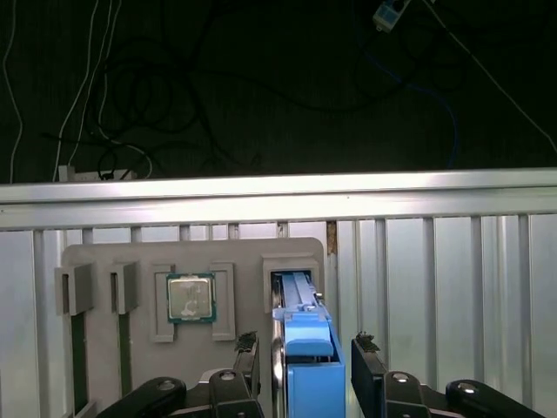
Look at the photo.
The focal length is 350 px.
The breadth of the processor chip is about 1.3 inches.
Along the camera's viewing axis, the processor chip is 10.2 inches out.
